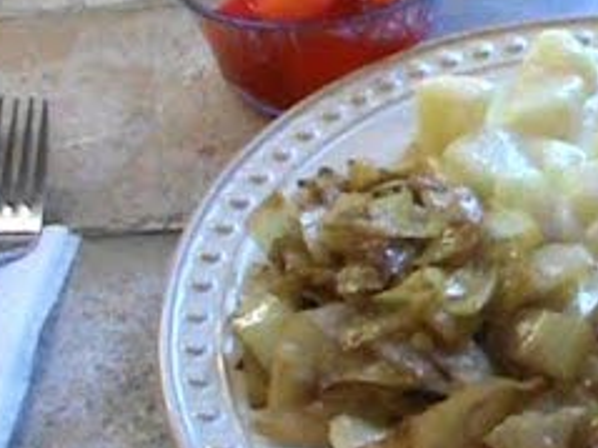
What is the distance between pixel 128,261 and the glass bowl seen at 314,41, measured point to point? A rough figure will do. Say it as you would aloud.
eleven centimetres
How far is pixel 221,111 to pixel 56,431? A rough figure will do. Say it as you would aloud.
eighteen centimetres
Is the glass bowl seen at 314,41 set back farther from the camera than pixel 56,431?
yep
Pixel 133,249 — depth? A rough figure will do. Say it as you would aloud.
seventy centimetres
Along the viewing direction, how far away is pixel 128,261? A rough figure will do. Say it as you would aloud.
sixty-nine centimetres
